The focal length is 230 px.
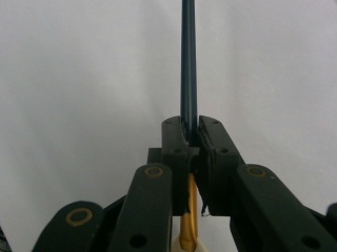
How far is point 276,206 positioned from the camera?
0.055 m

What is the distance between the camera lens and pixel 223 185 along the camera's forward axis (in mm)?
74

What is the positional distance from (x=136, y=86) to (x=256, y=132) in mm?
86

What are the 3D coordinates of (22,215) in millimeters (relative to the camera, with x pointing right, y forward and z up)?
(-97, 152, -60)

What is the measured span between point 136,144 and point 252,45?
0.341 ft

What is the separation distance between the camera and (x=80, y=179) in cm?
15.2

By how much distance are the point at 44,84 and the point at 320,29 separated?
19.5 cm

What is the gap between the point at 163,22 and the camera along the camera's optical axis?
160 mm

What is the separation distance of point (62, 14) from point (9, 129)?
90 mm

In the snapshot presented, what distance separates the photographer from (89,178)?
0.152m

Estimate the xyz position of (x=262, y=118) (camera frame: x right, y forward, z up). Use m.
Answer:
(0.063, 0.152, 0.005)

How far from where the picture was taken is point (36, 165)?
15.5 cm

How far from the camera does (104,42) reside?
0.160 m

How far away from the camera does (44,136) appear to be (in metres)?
0.156

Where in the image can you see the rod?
(187,63)
